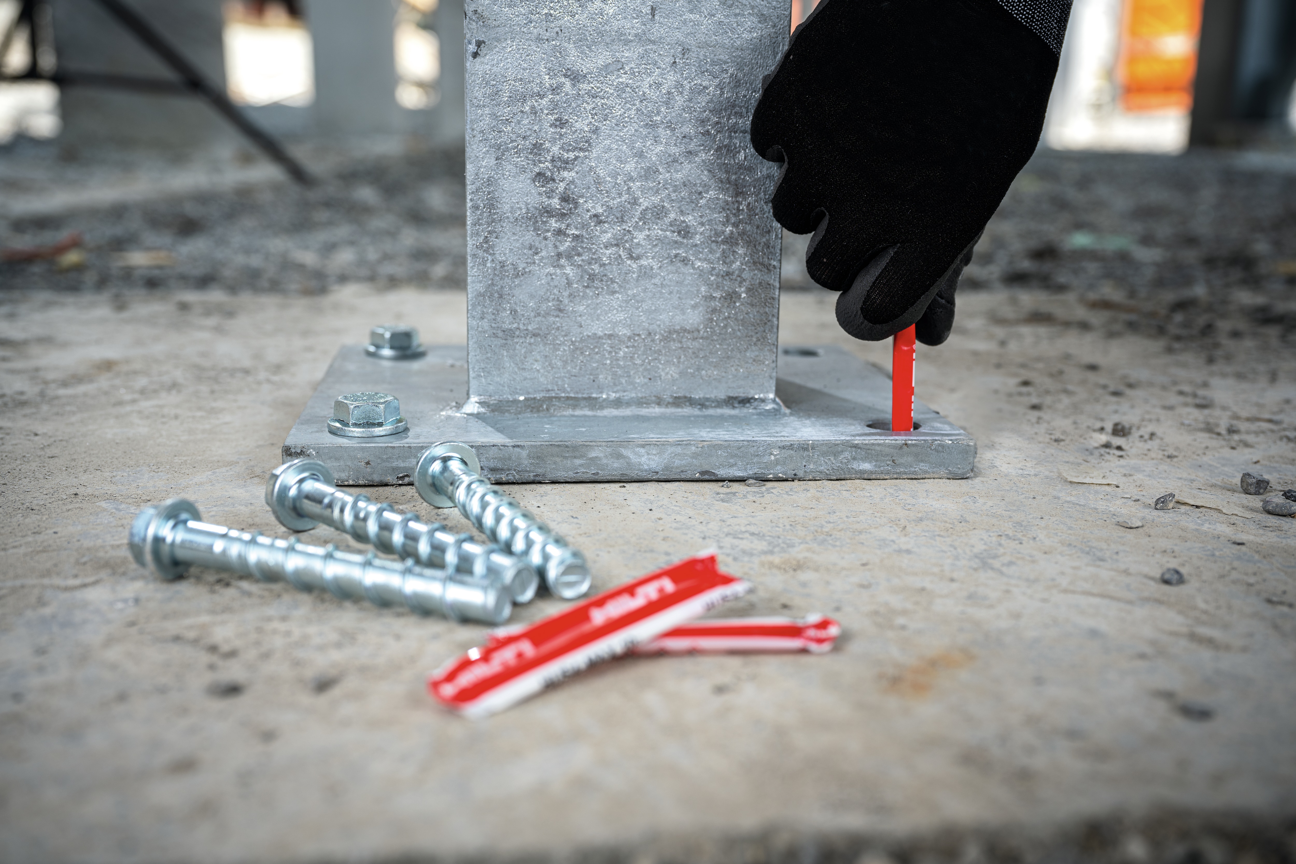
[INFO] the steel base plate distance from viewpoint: 53.0 centimeters.
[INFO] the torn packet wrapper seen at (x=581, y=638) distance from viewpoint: 38.8 centimeters.
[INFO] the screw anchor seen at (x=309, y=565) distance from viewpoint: 42.2 centimeters.
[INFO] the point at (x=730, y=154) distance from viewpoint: 55.8 centimeters.
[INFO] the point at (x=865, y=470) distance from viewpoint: 54.0 centimeters.
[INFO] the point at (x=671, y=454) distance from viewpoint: 53.1 centimeters.
